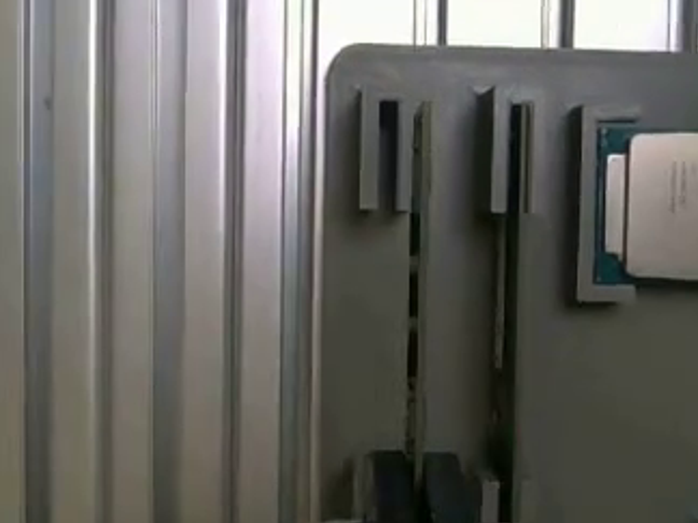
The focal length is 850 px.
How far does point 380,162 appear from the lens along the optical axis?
0.24 m

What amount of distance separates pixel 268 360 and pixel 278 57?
0.307 feet

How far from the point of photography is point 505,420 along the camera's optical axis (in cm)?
24.9

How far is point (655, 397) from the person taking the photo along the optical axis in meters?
0.26

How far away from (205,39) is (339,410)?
4.75 inches

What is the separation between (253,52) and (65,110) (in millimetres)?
60

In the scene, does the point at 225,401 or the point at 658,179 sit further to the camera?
the point at 225,401

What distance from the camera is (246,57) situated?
25.9 cm

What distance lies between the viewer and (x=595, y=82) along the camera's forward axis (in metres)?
0.26

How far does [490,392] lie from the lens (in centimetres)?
25.9

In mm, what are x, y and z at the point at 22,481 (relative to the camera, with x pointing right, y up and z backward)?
(-101, -68, -262)

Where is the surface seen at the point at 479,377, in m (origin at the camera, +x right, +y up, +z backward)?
(0.039, -0.035, -0.258)

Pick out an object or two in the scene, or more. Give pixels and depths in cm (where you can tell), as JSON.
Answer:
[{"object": "grey holder", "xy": [621, 405], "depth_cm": 26.1}, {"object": "ram", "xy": [412, 360]}, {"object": "processor chip", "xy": [692, 203], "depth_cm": 24.4}]

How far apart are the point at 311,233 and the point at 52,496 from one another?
115mm

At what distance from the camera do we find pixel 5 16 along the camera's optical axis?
0.837 feet

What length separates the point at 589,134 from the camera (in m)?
0.24
